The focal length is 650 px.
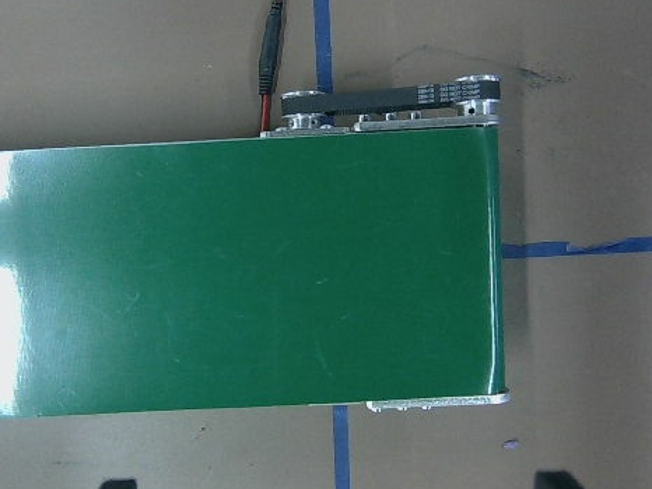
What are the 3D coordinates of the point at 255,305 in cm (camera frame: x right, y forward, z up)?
(-4.0, 36.5, -3.4)

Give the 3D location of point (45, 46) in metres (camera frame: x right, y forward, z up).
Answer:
(-0.181, 0.408, 0.128)

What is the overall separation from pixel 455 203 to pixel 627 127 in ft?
0.495

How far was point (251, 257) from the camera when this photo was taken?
0.363 meters

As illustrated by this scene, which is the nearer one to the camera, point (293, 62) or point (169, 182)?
point (169, 182)

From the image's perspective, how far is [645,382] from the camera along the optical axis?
17.53 inches

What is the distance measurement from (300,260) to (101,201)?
0.381ft

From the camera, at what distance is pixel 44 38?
40.7 cm

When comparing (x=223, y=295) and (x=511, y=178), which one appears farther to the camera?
(x=511, y=178)

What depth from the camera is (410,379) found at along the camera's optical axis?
37.0 centimetres

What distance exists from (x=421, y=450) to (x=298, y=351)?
0.133 meters

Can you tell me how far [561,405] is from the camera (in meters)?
0.443

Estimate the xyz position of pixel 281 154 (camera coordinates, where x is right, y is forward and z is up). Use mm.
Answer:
(-25, 358, 50)

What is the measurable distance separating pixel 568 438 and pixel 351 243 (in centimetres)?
21.4

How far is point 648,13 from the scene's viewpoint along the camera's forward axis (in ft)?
1.405

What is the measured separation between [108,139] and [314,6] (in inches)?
6.23

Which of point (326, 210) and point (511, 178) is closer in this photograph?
point (326, 210)

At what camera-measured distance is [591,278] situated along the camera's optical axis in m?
0.438

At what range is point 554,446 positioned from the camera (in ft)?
1.459

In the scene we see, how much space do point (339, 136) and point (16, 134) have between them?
0.707 ft

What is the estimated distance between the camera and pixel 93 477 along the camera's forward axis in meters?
0.428
